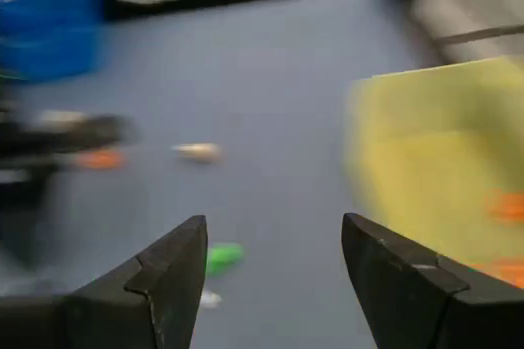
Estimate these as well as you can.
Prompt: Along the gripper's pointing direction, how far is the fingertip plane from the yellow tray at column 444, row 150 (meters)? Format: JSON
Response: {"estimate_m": 0.174}

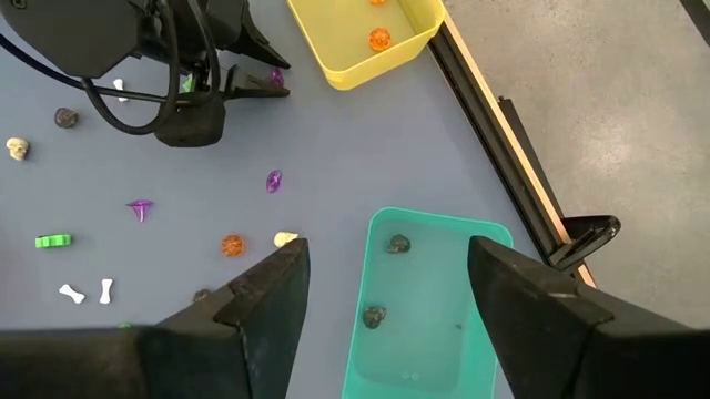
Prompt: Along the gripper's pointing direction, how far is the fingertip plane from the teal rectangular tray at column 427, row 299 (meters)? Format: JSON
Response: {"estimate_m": 0.216}

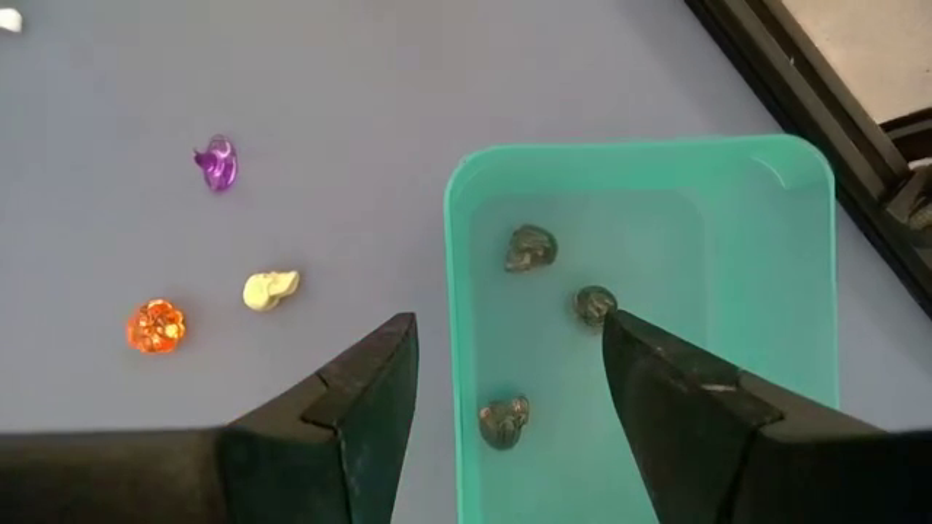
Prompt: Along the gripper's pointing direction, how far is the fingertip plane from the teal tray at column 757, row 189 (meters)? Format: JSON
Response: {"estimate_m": 0.090}

